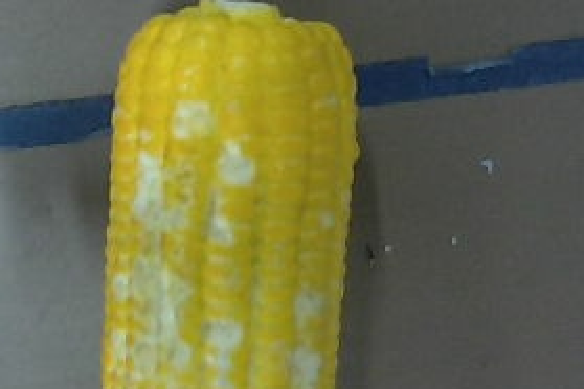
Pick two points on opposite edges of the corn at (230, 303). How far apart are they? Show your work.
Real size ≈ 4.6 cm
Edge pixels: (106, 297), (338, 309)
Size in pixels = √((338 - 106)² + (309 - 297)²) = 232 px
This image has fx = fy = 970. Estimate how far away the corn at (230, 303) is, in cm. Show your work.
Distance = focal length · real size / size in pixels = 970 · 4.6 / 232 = 19.2 cm
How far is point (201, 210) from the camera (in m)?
0.180
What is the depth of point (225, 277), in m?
0.180
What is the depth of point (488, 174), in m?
0.228
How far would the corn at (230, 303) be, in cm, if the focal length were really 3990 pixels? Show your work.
Distance = focal length · real size / size in pixels = 3990 · 4.6 / 232 = 79.1 cm
